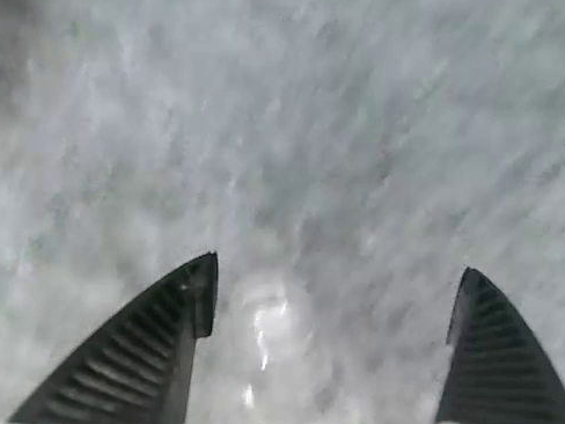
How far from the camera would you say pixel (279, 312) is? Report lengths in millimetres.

about 156 millimetres

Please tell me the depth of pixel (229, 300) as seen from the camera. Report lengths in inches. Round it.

about 6 inches

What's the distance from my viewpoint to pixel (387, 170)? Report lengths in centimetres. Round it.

about 13 centimetres

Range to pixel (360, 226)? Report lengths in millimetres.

about 142 millimetres

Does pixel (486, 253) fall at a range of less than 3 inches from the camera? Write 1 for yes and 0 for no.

0

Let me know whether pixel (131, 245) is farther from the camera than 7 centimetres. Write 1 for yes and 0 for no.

1

